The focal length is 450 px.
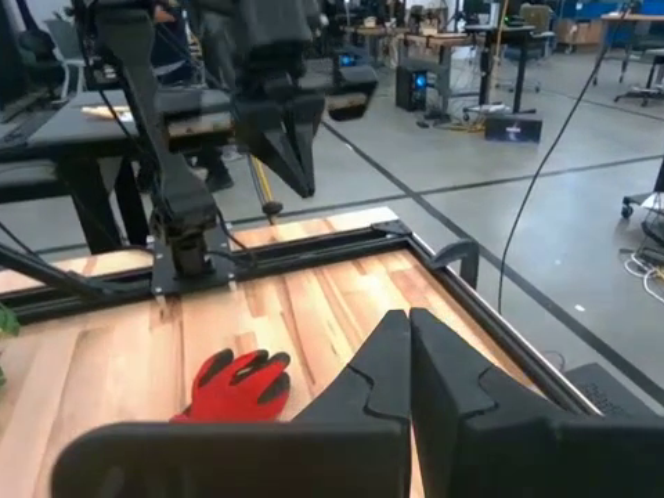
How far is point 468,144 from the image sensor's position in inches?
165.32

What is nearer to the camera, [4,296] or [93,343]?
[93,343]

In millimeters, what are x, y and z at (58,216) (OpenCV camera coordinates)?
(-1736, -206, 2964)

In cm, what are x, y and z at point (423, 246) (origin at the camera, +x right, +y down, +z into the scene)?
(16.2, -0.3, 77.5)

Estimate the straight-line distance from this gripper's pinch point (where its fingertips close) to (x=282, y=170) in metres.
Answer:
0.272

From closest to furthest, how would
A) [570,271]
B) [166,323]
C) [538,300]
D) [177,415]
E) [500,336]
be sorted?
[177,415] < [500,336] < [166,323] < [538,300] < [570,271]

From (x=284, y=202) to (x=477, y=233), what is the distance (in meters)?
1.339

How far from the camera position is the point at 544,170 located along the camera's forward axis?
3.528 metres

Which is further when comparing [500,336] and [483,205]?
[483,205]

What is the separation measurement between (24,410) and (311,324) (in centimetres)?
34.4

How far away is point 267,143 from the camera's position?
35.4 centimetres

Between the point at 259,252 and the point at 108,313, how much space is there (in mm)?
244

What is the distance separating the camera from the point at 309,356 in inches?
22.64

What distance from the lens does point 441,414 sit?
0.072m

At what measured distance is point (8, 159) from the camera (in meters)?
1.097

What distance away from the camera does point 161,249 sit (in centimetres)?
78.1

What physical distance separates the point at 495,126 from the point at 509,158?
0.588 meters

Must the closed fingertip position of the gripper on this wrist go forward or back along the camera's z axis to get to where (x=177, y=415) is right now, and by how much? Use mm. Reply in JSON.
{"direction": "forward", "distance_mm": 374}

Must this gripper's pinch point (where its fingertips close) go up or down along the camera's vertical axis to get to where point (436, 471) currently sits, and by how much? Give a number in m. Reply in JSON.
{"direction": "down", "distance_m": 0.019}

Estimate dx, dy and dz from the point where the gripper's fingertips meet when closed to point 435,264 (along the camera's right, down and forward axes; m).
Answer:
(0.149, 0.007, 0.604)

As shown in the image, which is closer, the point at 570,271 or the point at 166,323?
the point at 166,323

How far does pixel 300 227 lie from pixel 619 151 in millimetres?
4084

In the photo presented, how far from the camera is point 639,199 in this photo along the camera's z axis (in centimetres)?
265.1

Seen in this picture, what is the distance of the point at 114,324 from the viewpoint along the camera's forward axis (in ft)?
2.134

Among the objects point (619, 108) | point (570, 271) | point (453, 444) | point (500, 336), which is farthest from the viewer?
point (619, 108)

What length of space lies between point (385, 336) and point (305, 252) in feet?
2.288

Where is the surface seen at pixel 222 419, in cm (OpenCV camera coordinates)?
(-10.7, 16.8, 44.4)
